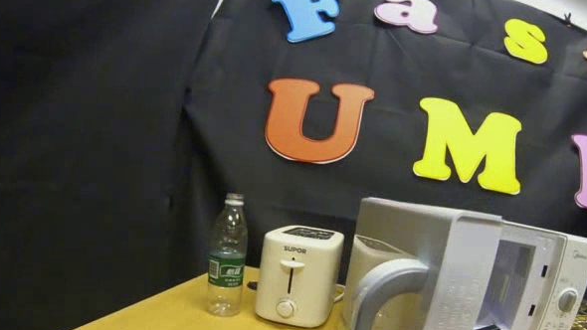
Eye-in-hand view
What's the camera's distance to the white door at x=430, y=328? In inches, please. Use a full sentence. -> The white door at x=430, y=328 is at a depth of 4.8 inches.
Along the camera's optical axis, how much farther is the surface at x=249, y=132 than the surface at x=56, y=229? In inches, please. Use a full sentence. -> Behind the surface at x=56, y=229, at a greater camera distance, sits the surface at x=249, y=132, by 12.3 inches.
Which is more close to camera, the surface at x=494, y=116 or the surface at x=69, y=326? Use a full sentence. -> Weighing the surface at x=494, y=116 against the surface at x=69, y=326 for camera distance, the nearer is the surface at x=69, y=326.
